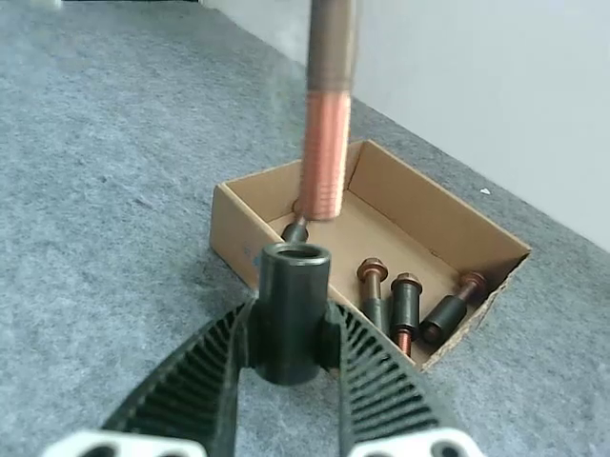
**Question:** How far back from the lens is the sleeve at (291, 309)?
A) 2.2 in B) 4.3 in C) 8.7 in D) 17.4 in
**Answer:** B

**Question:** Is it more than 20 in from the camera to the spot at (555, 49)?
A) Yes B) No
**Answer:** B

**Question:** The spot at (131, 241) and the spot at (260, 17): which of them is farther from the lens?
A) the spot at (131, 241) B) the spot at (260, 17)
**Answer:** B

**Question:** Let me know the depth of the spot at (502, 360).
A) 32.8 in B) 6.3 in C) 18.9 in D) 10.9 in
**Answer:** D

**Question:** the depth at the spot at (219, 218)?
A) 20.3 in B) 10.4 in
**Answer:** B

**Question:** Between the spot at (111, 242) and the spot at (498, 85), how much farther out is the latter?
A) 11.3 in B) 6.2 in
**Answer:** B

